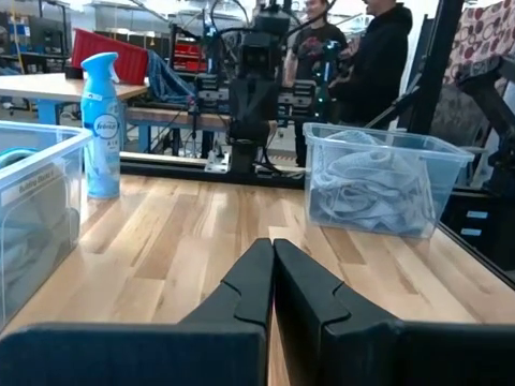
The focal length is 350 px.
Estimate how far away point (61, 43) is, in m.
4.401
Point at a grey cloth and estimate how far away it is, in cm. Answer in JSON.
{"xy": [371, 196], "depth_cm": 57.5}
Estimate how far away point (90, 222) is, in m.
0.530
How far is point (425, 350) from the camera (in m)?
0.035
